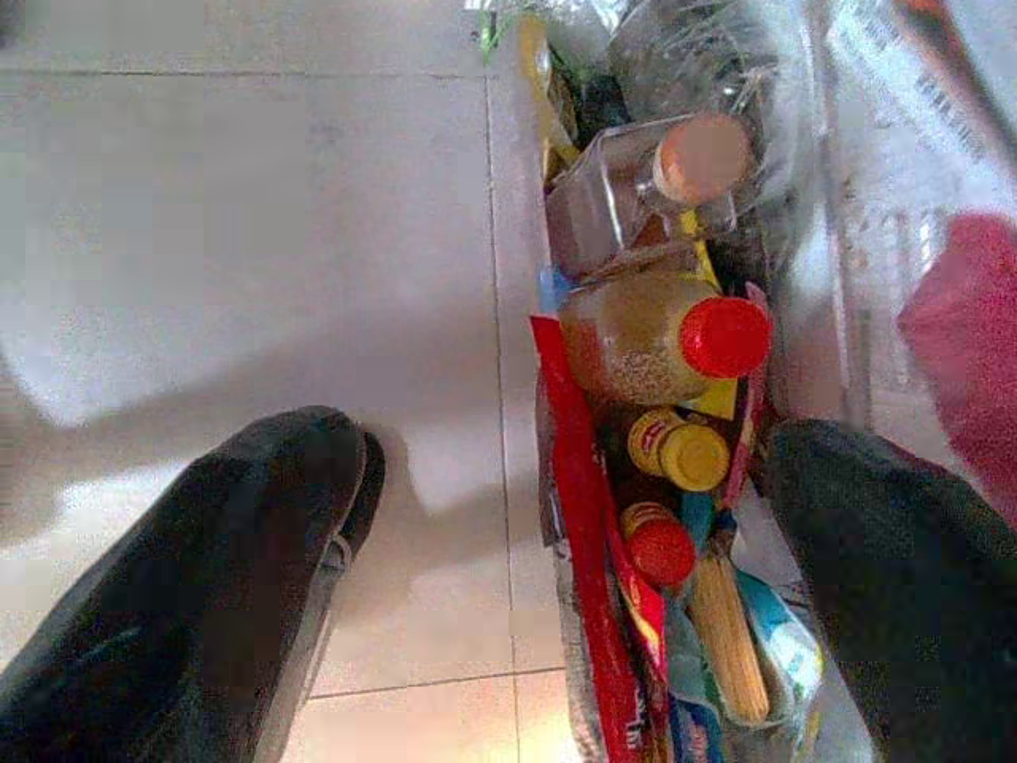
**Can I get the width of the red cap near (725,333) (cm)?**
4.1cm

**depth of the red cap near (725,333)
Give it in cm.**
30.4cm

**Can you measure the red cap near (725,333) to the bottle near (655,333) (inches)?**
1.5in

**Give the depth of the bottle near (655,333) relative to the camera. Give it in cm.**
33.2cm

